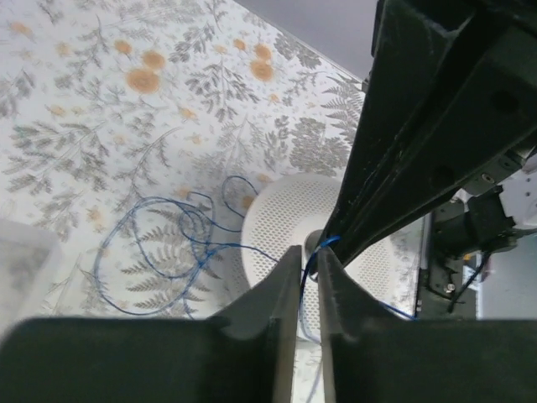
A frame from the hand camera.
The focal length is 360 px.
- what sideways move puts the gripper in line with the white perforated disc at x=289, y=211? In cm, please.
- left 2.6 cm
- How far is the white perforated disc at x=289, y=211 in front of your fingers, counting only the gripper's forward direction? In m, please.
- around 0.178 m
